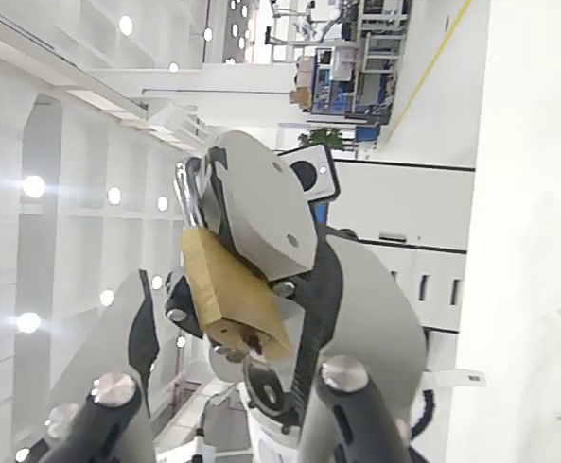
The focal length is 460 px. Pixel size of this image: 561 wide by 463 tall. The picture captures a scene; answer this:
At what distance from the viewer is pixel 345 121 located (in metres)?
6.22

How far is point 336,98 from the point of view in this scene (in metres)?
6.18

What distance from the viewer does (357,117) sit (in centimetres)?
624.5

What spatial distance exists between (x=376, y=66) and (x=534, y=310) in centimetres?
634.5

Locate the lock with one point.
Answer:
(230, 294)

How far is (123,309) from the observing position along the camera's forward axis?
0.12m

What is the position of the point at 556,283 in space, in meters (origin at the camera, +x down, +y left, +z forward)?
(0.041, -0.212, 0.385)

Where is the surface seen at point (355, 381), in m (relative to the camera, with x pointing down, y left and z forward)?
(0.032, -0.016, 0.100)

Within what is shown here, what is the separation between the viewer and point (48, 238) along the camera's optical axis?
4680mm

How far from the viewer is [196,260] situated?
15.1cm

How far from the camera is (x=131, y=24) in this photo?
6.04 meters

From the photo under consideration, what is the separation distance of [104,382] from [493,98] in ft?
1.89

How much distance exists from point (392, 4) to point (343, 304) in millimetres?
6884

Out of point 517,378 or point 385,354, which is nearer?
point 385,354

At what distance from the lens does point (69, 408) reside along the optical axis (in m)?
0.09

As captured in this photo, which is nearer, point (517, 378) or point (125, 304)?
point (125, 304)

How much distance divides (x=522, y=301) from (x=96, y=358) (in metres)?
0.42
